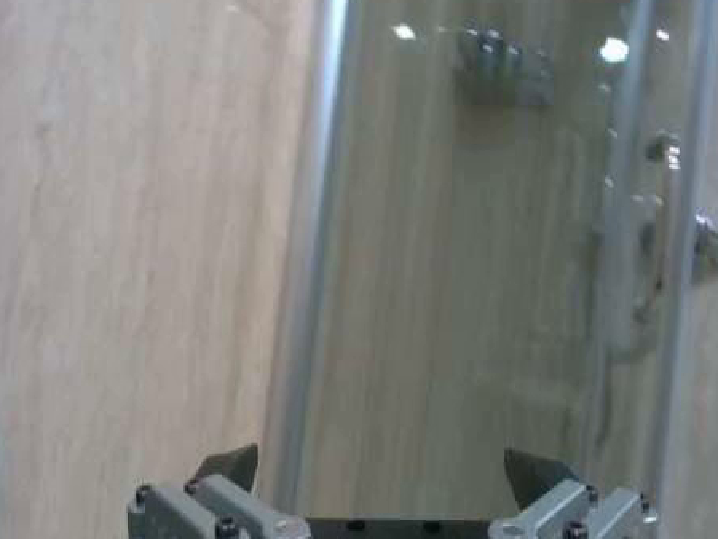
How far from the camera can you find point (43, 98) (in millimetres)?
377

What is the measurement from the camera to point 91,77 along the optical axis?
16.14 inches

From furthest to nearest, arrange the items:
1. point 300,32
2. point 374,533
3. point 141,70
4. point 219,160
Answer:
1. point 300,32
2. point 219,160
3. point 141,70
4. point 374,533

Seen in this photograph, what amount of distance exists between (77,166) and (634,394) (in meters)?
0.570

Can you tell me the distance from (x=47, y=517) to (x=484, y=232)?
19.56 inches

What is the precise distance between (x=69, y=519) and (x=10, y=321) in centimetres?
14.8

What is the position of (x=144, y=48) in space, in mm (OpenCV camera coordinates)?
(-188, -145, 452)

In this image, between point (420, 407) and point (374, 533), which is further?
point (420, 407)

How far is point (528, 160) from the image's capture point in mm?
615

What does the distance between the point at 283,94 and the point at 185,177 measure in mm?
184

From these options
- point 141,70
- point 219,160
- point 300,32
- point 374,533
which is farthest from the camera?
point 300,32

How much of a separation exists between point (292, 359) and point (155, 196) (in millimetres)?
260

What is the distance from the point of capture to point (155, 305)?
0.496 m

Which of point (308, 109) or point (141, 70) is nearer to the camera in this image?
point (141, 70)

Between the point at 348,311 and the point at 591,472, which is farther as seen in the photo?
the point at 348,311

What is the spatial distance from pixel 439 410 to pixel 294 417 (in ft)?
0.627

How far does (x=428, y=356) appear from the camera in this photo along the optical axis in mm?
638

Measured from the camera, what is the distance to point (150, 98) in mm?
463

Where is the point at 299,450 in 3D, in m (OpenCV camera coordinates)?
(-0.080, 0.181, 0.683)

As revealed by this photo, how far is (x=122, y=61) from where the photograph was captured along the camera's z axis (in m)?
0.432

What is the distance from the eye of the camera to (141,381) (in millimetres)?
491

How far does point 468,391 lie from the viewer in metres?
0.618

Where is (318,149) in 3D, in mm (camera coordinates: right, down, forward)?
(-54, -121, 694)
